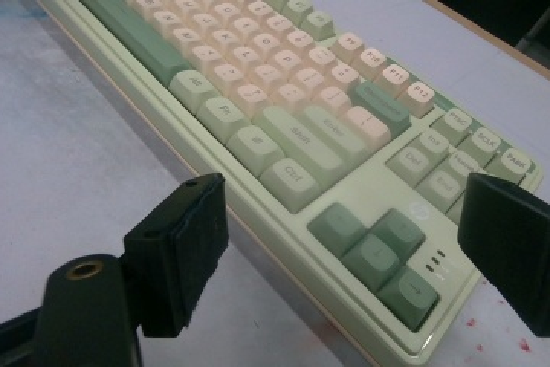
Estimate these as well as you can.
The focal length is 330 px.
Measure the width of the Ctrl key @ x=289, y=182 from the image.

0.9 inches.

